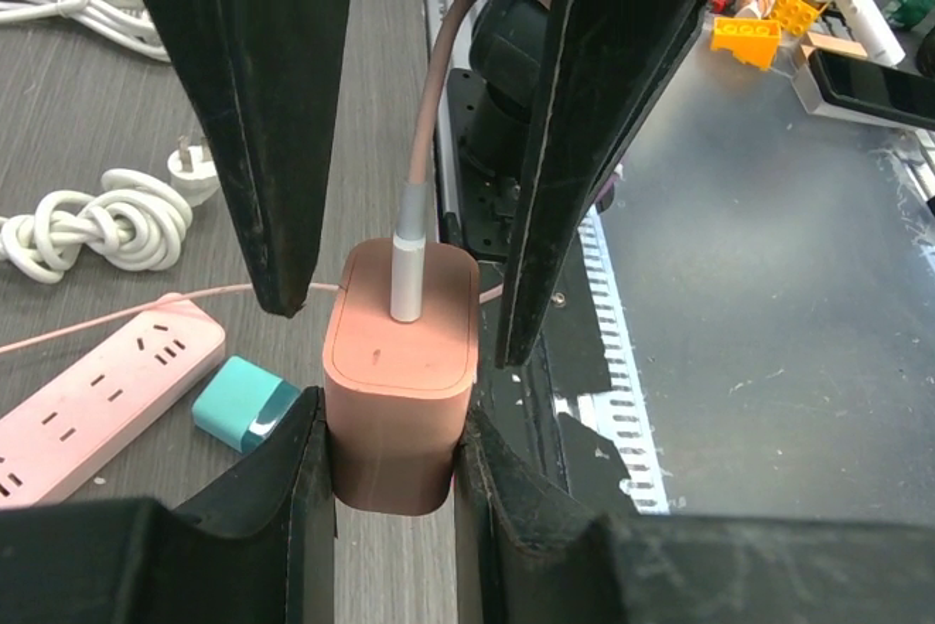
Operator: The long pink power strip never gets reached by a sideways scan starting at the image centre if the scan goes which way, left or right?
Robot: right
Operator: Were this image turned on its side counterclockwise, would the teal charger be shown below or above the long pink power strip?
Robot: above
